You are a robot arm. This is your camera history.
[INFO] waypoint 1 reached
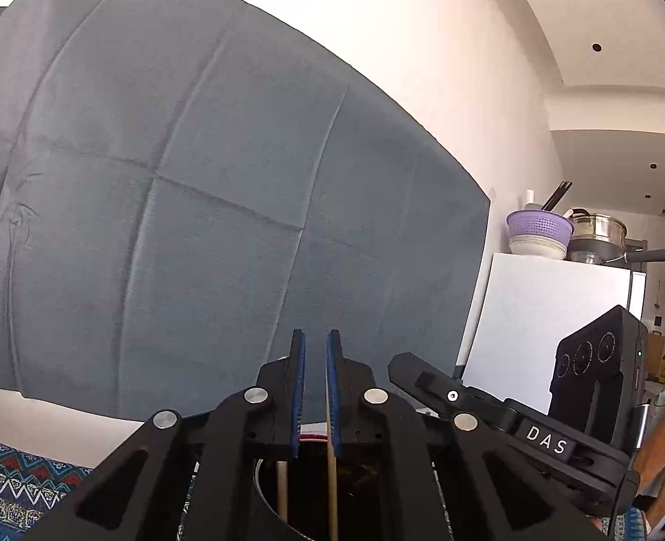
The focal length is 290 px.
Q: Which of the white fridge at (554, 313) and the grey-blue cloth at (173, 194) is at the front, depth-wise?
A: The grey-blue cloth.
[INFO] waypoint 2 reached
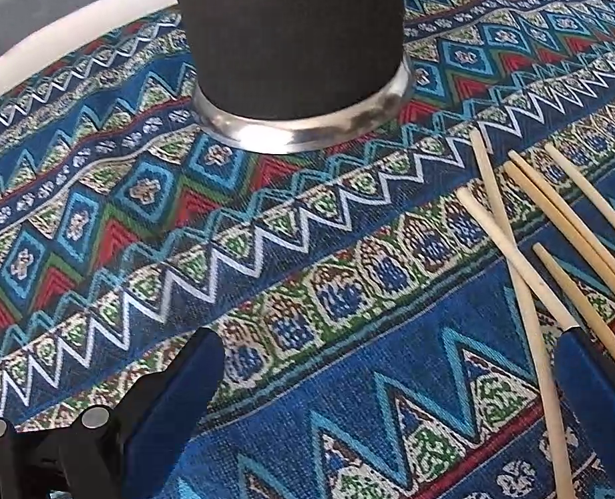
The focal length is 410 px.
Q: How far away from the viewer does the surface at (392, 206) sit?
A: 5.9 inches.
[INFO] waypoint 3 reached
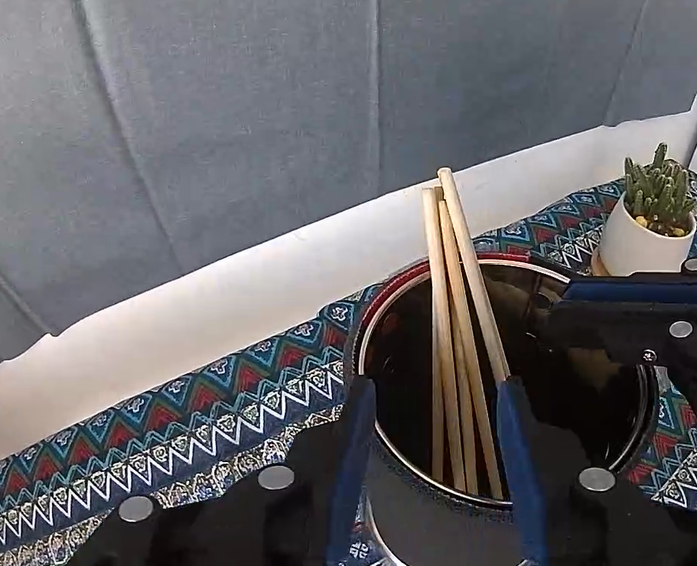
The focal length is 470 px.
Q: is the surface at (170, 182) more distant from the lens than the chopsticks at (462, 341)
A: Yep.
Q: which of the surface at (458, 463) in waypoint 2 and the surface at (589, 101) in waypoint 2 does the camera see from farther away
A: The surface at (589, 101) in waypoint 2.
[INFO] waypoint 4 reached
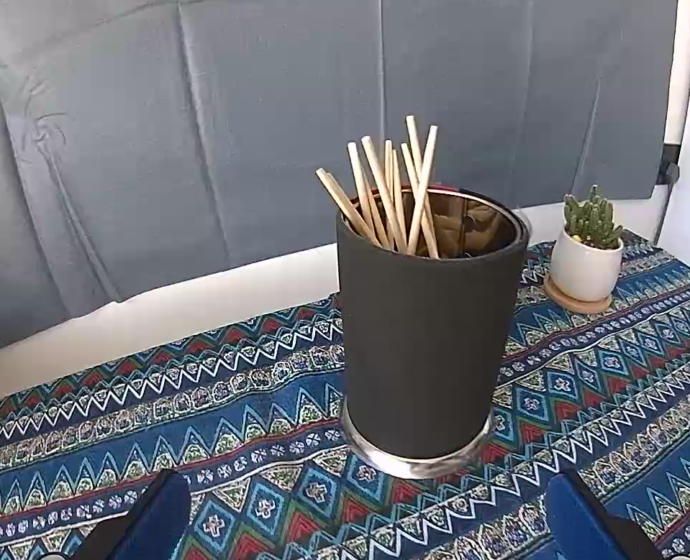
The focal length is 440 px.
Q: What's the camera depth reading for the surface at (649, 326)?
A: 15.9 inches.
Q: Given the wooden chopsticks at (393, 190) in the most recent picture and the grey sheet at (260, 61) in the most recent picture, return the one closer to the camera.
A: The wooden chopsticks.
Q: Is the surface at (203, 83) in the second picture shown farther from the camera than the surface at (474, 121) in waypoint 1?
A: Nope.
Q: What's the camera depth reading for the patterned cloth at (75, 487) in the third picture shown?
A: 11.0 inches.
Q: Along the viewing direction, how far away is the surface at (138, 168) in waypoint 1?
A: 10.1 inches.
